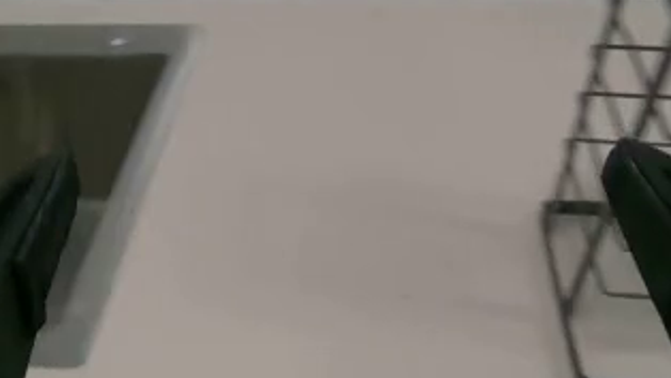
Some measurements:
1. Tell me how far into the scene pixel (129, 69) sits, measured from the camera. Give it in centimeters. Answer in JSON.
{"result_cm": 66.0}
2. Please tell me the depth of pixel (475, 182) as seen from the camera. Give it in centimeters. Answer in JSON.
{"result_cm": 51.1}
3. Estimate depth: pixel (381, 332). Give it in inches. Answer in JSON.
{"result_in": 15.8}
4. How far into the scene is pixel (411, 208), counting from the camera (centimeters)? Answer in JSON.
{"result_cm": 48.8}
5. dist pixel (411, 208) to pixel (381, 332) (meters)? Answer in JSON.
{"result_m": 0.114}
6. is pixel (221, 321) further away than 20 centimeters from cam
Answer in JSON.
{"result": true}
